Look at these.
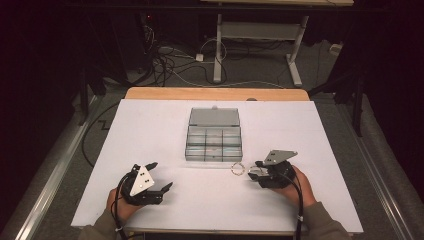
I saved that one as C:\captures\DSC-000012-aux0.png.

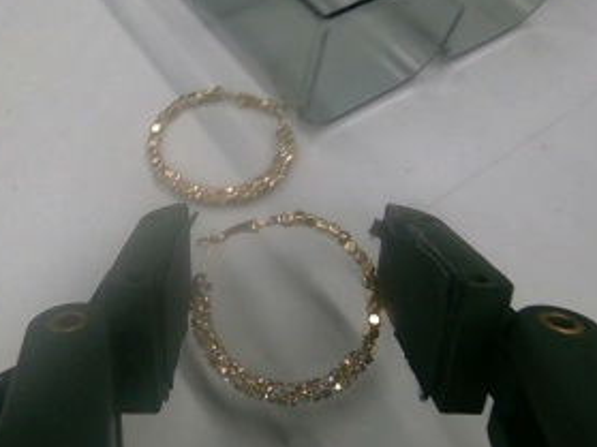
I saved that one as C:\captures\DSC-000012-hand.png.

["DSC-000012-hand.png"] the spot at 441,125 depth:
15.8 centimetres
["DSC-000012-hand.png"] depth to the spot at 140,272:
7.3 centimetres
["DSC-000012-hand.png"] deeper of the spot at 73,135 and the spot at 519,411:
The spot at 73,135
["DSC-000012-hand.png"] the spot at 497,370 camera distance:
7.3 centimetres
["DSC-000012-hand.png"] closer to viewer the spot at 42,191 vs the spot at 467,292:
The spot at 467,292
